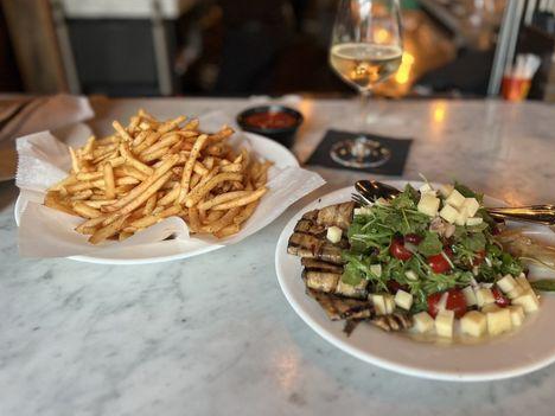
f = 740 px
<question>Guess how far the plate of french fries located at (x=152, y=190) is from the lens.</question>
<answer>70.6 centimetres</answer>
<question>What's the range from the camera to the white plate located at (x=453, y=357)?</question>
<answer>56.4 centimetres</answer>
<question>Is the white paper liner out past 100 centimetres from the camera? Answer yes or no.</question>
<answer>no</answer>
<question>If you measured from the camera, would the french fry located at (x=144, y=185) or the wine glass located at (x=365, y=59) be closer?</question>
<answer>the french fry</answer>
